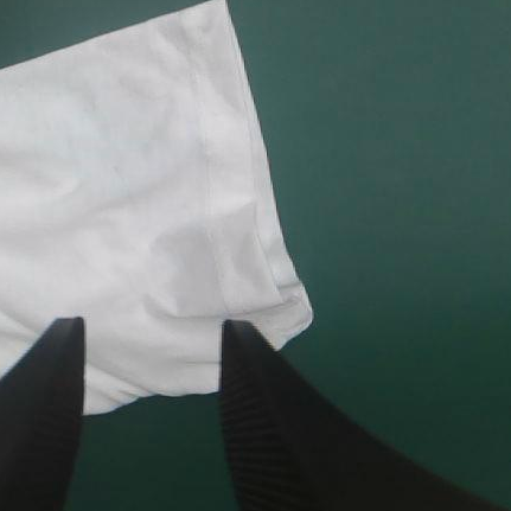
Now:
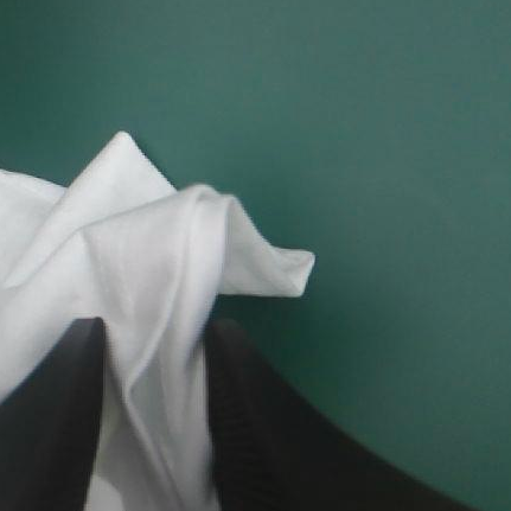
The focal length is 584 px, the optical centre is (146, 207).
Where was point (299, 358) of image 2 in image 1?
out of view
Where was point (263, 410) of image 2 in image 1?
on the gripper
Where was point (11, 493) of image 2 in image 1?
on the gripper
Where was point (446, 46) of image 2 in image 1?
out of view
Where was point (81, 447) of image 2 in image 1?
on the gripper
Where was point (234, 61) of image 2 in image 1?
out of view
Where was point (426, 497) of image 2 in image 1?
on the gripper
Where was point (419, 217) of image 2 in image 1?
out of view
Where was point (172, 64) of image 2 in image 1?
out of view
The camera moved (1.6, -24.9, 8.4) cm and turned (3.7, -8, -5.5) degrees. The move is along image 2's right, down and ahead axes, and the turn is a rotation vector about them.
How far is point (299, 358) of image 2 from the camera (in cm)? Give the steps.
In image 1: out of view, so can't triangulate
Depth ≈ 18.5 cm
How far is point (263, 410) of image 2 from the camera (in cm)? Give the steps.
In image 1: it moves with the camera, so can't triangulate
Depth ≈ 8.4 cm
